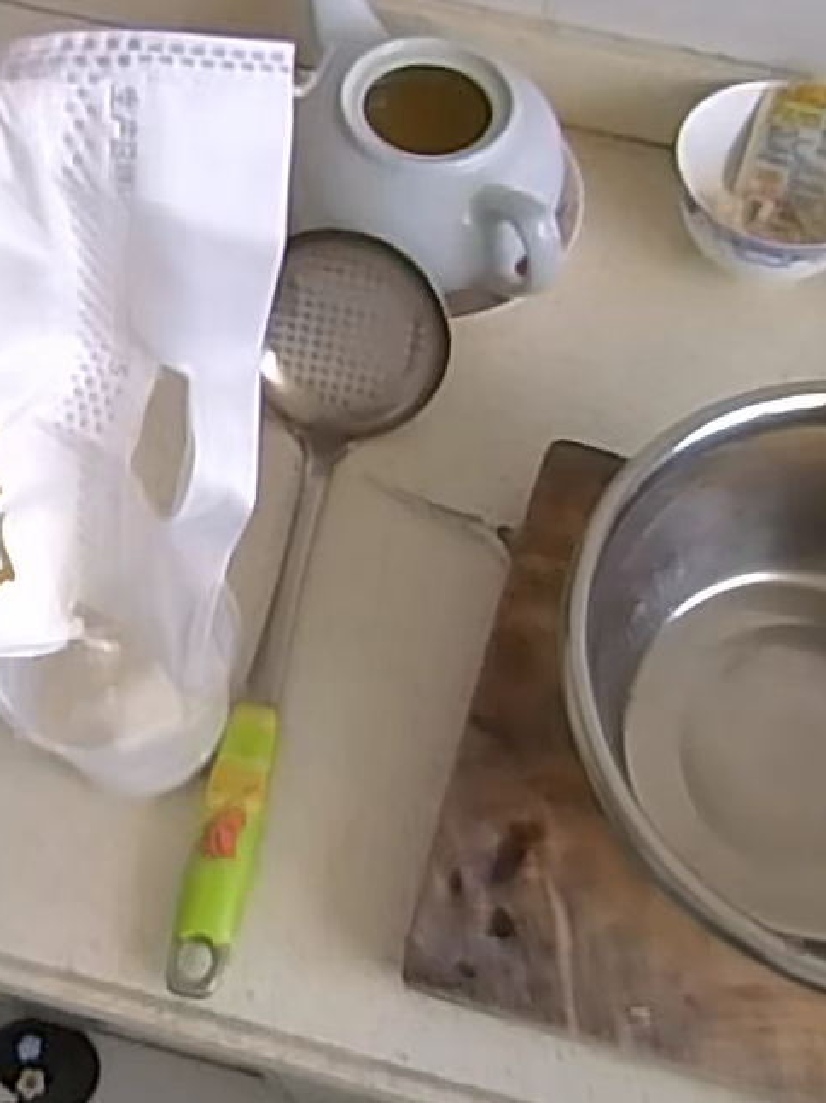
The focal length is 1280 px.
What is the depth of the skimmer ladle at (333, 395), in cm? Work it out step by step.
Opposite edges: (376, 238), (207, 995)
Actual span ≈ 34.3 cm
Span in pixels = √((376 - 207)² + (995 - 238)²) = 776 px
Depth = focal length · actual span / span in pixels = 1280 · 34.3 / 776 = 56.6 cm
